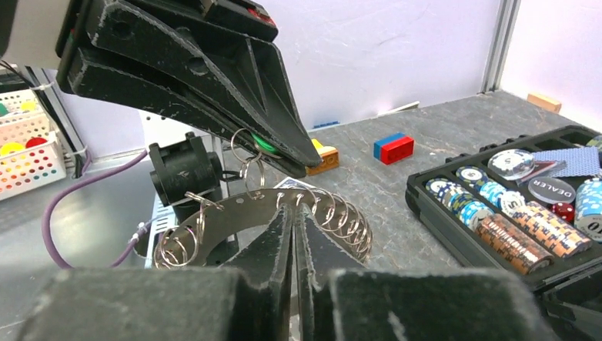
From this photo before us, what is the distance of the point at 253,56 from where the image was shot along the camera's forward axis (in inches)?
7.64

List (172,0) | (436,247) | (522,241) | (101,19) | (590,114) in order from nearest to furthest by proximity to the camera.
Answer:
1. (101,19)
2. (172,0)
3. (522,241)
4. (436,247)
5. (590,114)

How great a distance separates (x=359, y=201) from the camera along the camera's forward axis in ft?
1.76

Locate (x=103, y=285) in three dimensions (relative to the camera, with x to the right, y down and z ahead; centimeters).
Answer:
(-2.0, 1.1, 3.3)

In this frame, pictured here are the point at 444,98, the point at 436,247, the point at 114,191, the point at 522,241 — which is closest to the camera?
the point at 522,241

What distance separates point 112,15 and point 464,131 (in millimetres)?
690

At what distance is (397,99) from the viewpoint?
0.86 m

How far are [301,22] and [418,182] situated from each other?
0.43 metres

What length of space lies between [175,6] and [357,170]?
19.14 inches

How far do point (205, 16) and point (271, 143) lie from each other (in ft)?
0.23

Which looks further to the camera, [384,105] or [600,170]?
[384,105]

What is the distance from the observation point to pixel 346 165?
2.038 ft

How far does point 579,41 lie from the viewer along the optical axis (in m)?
0.66

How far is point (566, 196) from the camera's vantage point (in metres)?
0.41

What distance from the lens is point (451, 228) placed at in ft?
1.33

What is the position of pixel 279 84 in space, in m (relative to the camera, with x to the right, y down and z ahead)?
(-0.013, -0.051, 0.198)

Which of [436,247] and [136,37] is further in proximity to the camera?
[436,247]

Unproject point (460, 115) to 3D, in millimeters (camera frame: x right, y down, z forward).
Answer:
(356, -123, 742)

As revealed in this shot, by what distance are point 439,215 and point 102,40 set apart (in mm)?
404

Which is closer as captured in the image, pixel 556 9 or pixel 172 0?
pixel 172 0

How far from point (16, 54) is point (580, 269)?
0.47m

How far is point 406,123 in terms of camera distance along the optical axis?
28.94 inches

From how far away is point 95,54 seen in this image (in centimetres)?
14.1
